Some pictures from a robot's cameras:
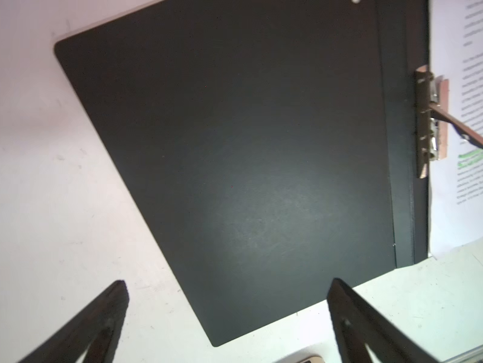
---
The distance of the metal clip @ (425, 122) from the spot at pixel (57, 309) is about 38.5 cm.
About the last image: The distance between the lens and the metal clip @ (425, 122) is 20.3 cm.
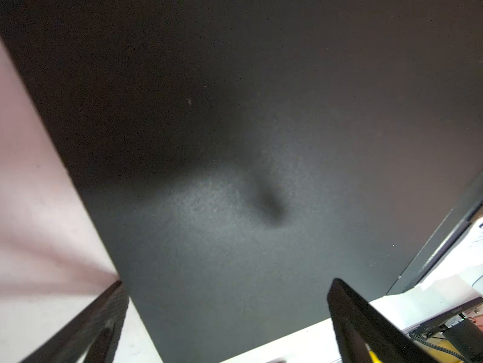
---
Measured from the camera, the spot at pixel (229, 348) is 17.9 cm away.
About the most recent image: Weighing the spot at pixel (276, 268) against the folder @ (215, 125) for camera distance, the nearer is the folder @ (215, 125).
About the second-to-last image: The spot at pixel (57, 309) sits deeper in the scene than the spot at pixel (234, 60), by 2.6 cm.
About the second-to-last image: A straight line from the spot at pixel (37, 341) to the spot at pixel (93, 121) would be 21.7 cm long.
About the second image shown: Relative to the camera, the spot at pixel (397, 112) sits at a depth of 9.7 cm.
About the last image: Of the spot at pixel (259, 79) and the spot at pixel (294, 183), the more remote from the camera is the spot at pixel (294, 183).
